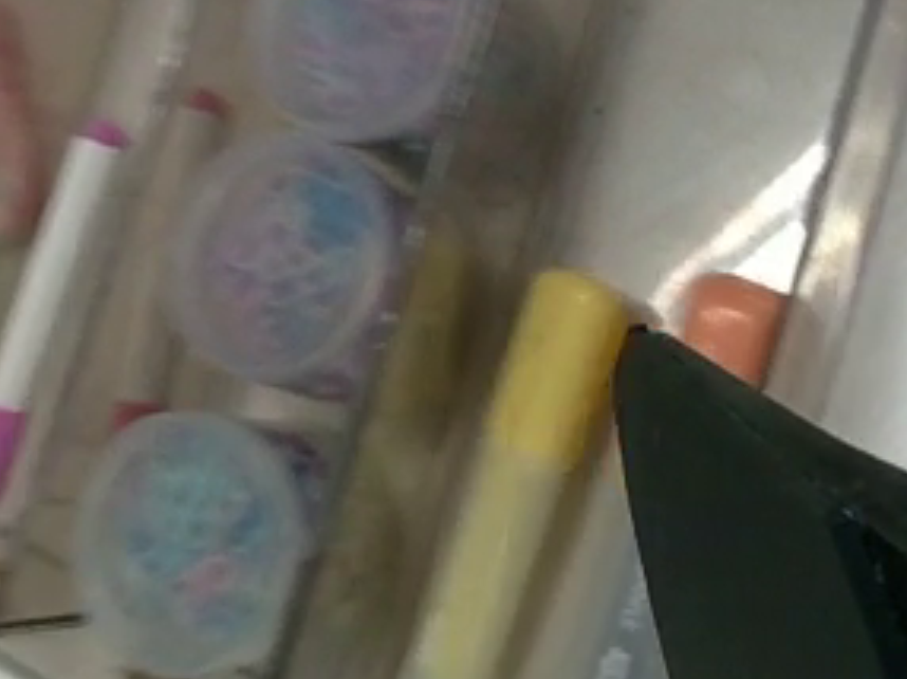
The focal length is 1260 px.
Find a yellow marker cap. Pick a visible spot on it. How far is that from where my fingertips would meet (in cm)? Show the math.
Where the fingertips would meet: pixel (291, 368), depth ~ 14.9 cm
Yellow marker cap: pixel (553, 388), depth ~ 28.3 cm
Forward = object depth - fingertip depth = 28.3 - 14.9 = 13.4 cm
Right of the fingertips ~ 5.4 cm
Down from the fingertips ~ 2.2 cm
Total distance = sqrt(forward**2 + right**2 + down**2) = sqrt(13.4**2 + 5.4**2 + 2.2**2) = 14.6 cm
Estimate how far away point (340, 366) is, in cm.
27.8
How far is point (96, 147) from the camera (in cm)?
38.5
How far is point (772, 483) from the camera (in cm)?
9.9
